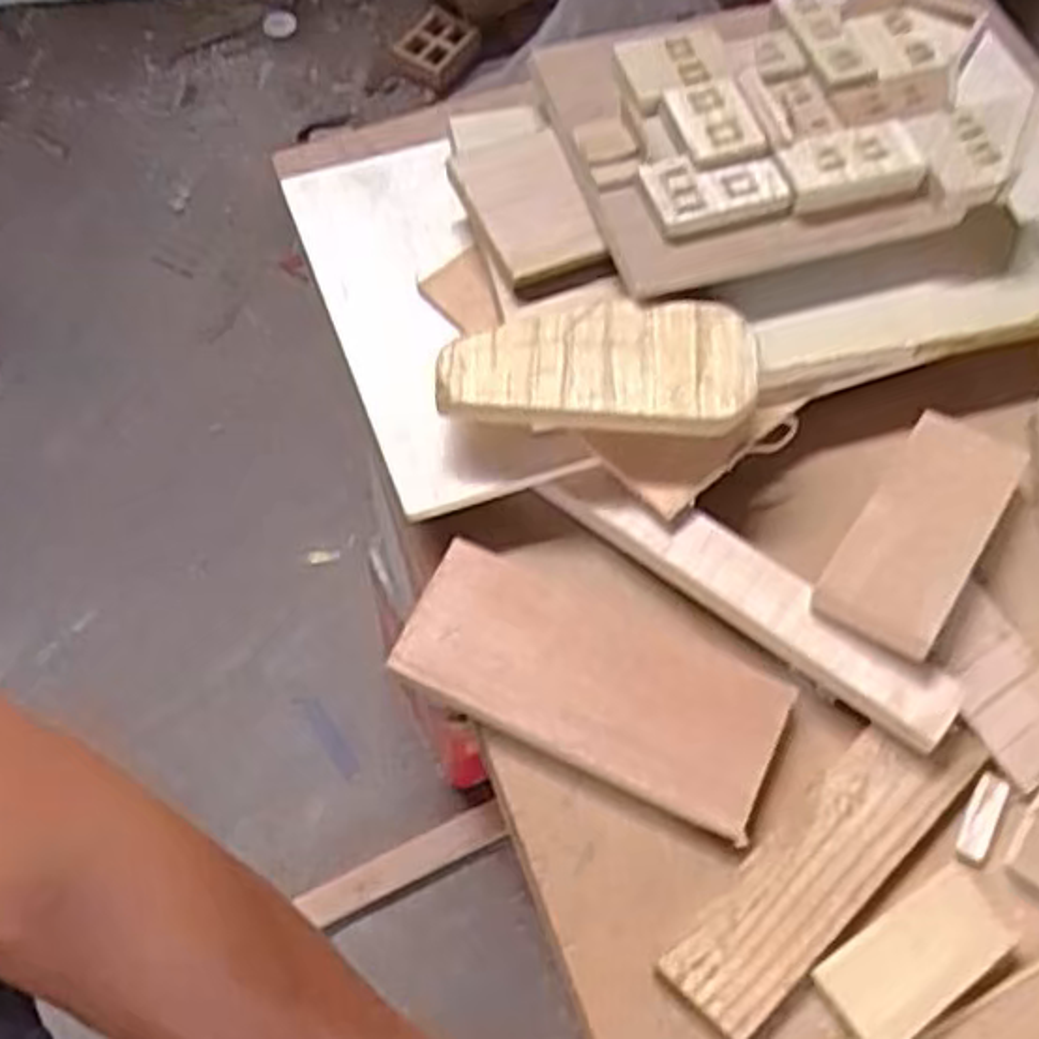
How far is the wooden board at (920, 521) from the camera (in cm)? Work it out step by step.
Opposite edges: (973, 425), (862, 637)
True size ≈ 12.6 cm
Apparent size = √((973 − 862)² + (637 − 425)²) = 239 px
Focal length ≈ 1140 px
Depth = focal length × true size ÷ apparent size = 1140 × 12.6 ÷ 239 = 60.1 cm
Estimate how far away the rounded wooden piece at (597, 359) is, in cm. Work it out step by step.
Opposite edges: (436, 367), (759, 367)
True size ≈ 17.5 cm
Apparent size = 759 − 436 = 323 px
Depth = focal length × true size ÷ apparent size = 1140 × 17.5 ÷ 323 = 61.8 cm
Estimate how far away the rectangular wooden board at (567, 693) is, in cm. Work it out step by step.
Opposite edges: (415, 603), (768, 773)
True size ≈ 20.0 cm
Apparent size = √((768 − 415)² + (773 − 603)²) = 392 px
Depth = focal length × true size ÷ apparent size = 1140 × 20.0 ÷ 392 = 58.2 cm
